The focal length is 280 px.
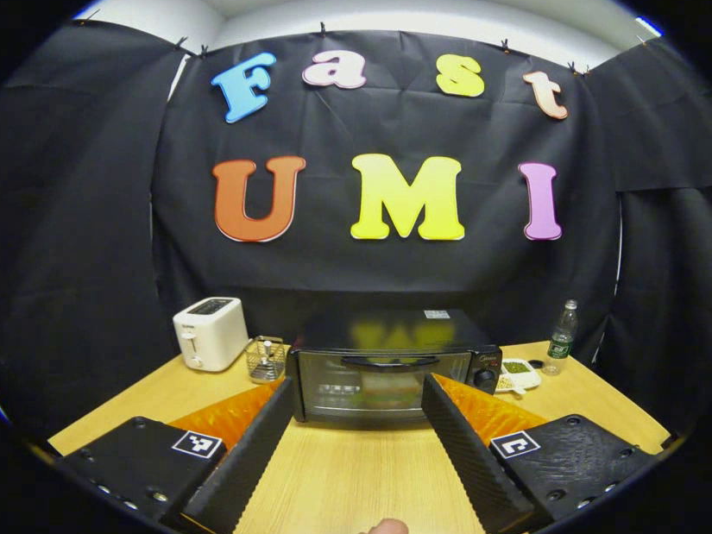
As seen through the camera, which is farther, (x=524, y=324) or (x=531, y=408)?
(x=524, y=324)

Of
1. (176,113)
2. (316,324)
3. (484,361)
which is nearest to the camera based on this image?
(484,361)

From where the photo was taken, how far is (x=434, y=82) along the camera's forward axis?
2.350 feet

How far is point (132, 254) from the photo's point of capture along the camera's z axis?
2.143 ft

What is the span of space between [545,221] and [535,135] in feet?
1.183

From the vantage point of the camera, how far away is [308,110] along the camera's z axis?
0.731m

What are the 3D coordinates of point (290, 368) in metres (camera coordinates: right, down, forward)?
(-0.094, 0.165, 0.362)

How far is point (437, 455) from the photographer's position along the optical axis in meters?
0.313

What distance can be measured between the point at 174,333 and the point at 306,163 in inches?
31.54

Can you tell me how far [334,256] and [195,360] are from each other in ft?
1.554

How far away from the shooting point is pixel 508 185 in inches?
28.47

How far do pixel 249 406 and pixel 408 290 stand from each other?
26.01 inches

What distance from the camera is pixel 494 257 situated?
72.0 centimetres

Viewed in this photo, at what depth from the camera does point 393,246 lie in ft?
2.459

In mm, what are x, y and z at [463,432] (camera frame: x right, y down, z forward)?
(41, 73, 82)

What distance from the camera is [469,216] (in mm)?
745

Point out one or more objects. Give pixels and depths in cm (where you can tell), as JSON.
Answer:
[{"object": "white toaster", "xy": [210, 332], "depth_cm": 51.9}, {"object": "green label", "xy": [561, 339], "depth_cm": 45.6}, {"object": "white divided dish", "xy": [518, 374], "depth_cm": 48.1}, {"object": "wooden desk", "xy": [349, 480]}, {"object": "small wire basket", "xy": [266, 359]}]

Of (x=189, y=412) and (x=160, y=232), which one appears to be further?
(x=160, y=232)
